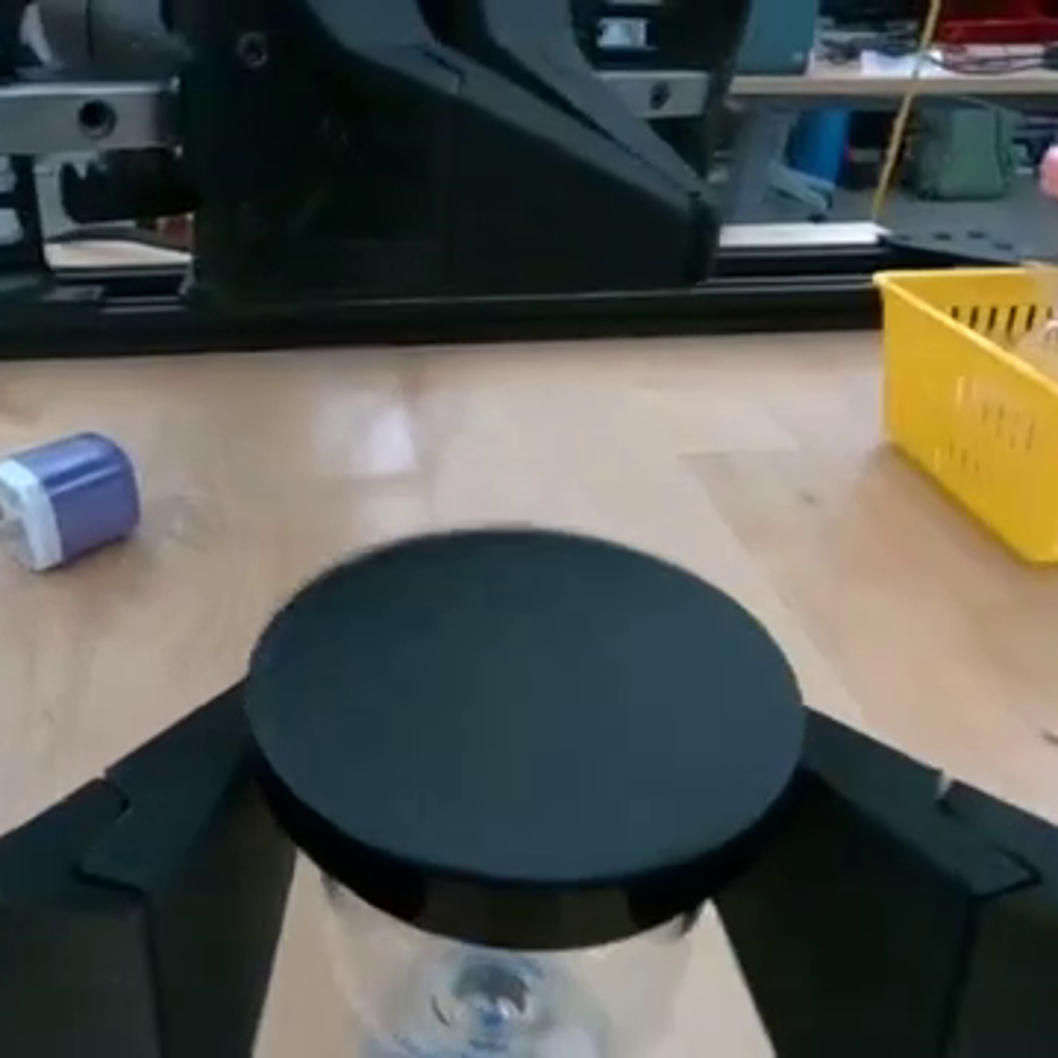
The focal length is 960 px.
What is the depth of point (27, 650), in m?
0.248
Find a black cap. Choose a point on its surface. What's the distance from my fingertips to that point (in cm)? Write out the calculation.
Where the fingertips would meet: pixel (487, 696), depth ~ 10.9 cm
Black cap: pixel (524, 700), depth ~ 7.8 cm
Forward = object depth - fingertip depth = 7.8 - 10.9 = -3.1 cm
Right of the fingertips ~ 0.0 cm
Down from the fingertips ~ -0.5 cm
Distance = sqrt(forward**2 + right**2 + down**2) = sqrt((-3.1)**2 + 0.0**2 + (-0.5)**2) = 3.1 cm
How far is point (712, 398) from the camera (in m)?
0.380
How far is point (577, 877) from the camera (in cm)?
6.4
